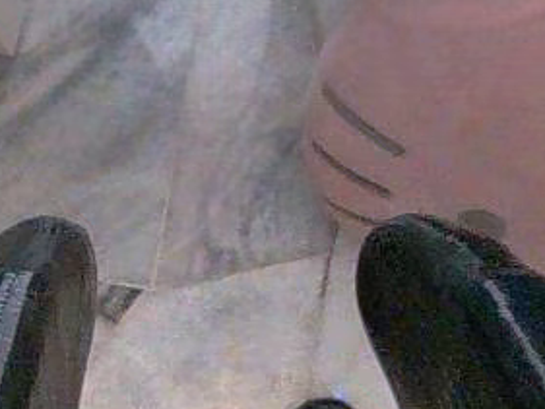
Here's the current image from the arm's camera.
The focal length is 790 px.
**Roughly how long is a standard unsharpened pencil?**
About 19 centimetres

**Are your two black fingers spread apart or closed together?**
They are spread apart, with a wide gap between them.

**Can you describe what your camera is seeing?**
I see my two dark gripper fingers over a pale, greyish tiled surface, with a large pinkish object with dark slots at the upper right.

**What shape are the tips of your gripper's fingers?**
The tips are rounded.

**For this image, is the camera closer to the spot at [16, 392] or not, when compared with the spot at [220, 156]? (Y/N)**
Y

